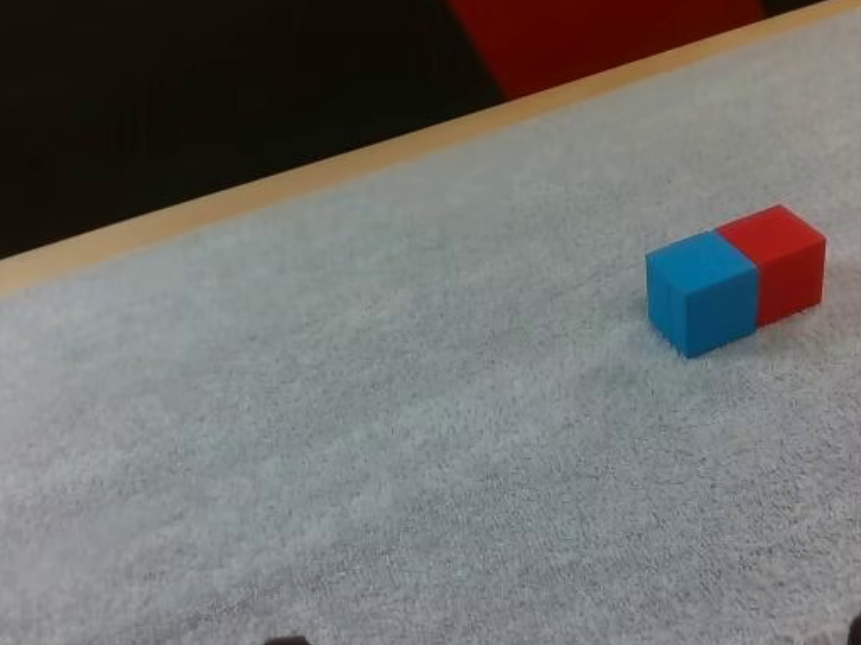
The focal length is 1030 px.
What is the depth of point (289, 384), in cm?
50.6
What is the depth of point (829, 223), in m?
0.545
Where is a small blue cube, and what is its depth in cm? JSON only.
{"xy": [701, 281], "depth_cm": 45.7}
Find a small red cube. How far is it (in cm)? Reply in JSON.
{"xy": [787, 250], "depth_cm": 46.8}
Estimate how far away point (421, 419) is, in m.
0.473
